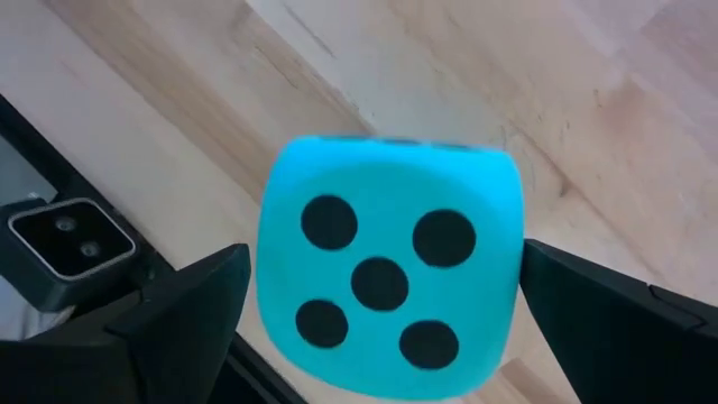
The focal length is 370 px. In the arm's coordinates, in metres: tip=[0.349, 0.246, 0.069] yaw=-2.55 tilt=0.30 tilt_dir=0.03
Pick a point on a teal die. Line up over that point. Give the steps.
Teal die: at (387, 264)
Where the gripper would land: (393, 262)
Error right in the image ≈ -0.002 m
Error up in the image ≈ 0.001 m
Image right, in the arm's axes = (cos(yaw), sin(yaw)) = (cos(-2.55), sin(-2.55)) = (-0.830, -0.558)
Image up, in the arm's axes = (-sin(yaw), cos(yaw)) = (0.558, -0.830)
Move = error right × image right + error up × image up = -0.002 × (-0.830, -0.558) + 0.001 × (0.558, -0.830) = (0.002, 0.000) m
New position = tip + move = (0.349, 0.246) + (0.002, 0.000) = (0.351, 0.246) m
Length of the move = √(0.002² + 0.000²) = 0.002 m
Lined up to begin with (within 0.02 m)? 0.002 < 0.02, so yes
